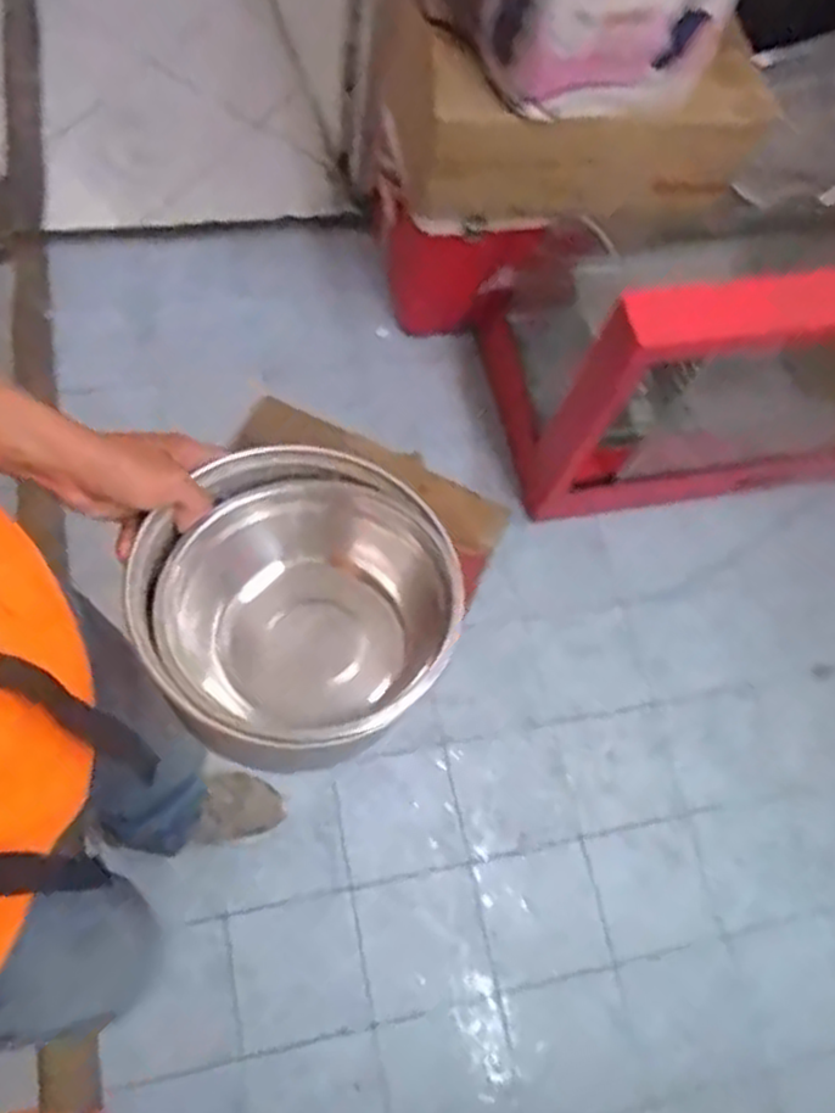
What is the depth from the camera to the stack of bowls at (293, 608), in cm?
65.5
